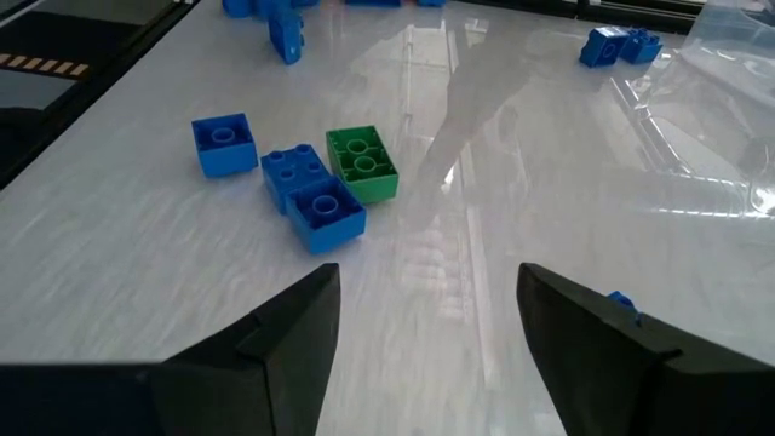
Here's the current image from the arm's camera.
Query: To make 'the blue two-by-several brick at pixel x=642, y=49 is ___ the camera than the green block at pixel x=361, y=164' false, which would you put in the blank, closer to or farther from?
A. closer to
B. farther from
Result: A
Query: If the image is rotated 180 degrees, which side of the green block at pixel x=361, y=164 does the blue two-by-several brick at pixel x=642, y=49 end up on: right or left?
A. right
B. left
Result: B
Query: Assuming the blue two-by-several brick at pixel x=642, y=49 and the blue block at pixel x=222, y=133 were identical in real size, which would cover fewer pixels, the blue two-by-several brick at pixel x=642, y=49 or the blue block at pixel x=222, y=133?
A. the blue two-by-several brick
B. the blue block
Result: A
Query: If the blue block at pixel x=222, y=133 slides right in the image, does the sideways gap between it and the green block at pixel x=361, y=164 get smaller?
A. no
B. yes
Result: B
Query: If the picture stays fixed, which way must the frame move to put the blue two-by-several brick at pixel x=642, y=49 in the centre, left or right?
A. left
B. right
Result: B
